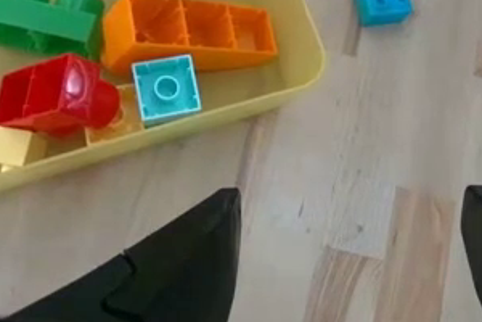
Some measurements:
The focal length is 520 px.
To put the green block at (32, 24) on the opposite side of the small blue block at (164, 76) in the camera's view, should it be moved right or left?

right

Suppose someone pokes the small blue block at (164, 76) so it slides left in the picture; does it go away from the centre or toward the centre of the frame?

away from the centre

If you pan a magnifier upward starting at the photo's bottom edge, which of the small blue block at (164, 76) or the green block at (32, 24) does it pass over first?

the small blue block

